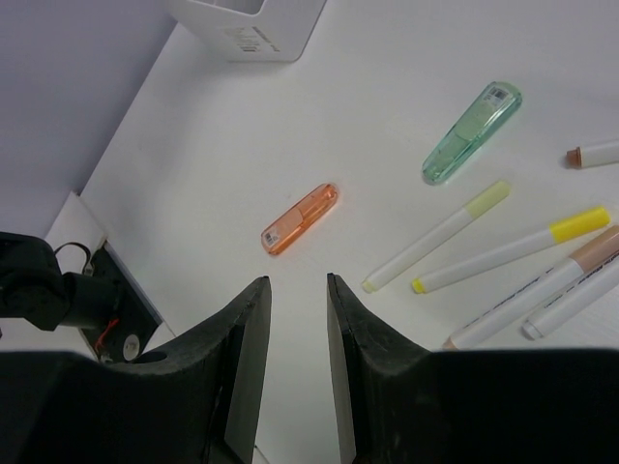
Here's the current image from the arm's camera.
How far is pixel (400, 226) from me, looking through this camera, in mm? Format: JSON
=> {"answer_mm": 293}
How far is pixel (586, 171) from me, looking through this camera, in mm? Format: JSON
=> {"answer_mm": 234}
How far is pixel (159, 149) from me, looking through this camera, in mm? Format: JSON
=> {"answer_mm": 535}
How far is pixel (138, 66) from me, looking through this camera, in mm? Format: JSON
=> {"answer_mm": 633}
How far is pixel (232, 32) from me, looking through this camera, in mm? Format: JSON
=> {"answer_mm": 409}
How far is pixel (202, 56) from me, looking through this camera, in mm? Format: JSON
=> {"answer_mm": 543}
